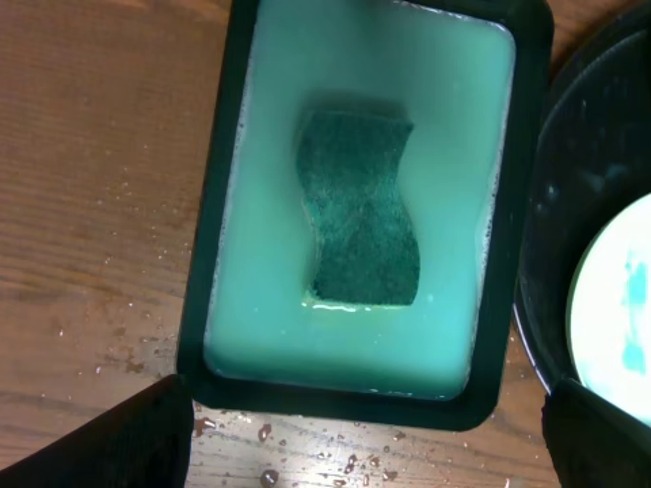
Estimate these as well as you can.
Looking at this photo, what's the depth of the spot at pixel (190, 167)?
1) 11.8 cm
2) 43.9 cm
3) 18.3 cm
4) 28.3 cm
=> 4
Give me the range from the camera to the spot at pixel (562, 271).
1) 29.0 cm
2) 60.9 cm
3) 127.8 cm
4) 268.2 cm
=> 1
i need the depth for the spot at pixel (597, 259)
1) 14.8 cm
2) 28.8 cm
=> 2
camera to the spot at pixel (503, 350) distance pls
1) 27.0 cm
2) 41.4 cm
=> 1
